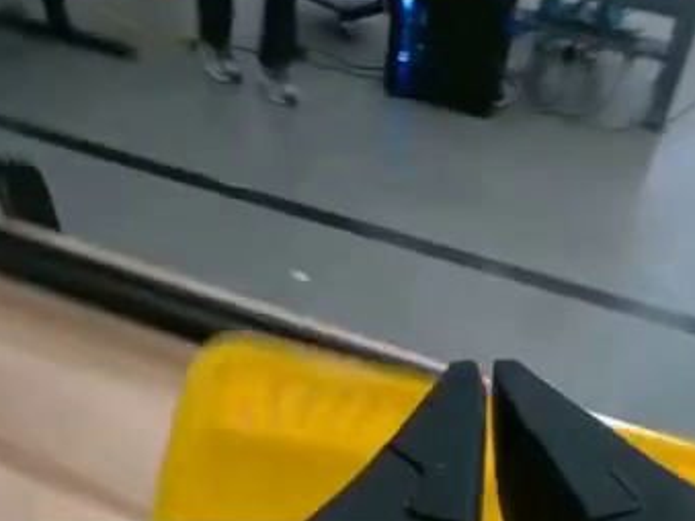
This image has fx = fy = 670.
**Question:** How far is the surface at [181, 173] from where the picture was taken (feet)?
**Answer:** 8.0 feet

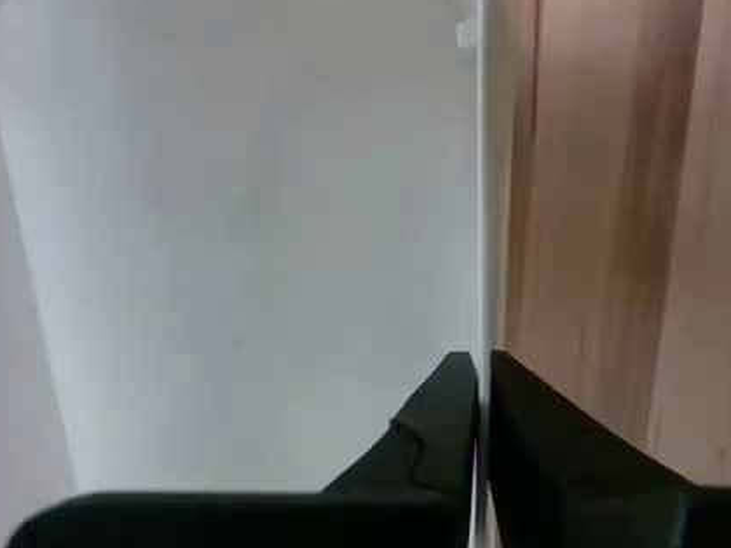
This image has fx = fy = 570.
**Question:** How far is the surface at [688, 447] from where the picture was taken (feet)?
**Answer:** 0.6 feet

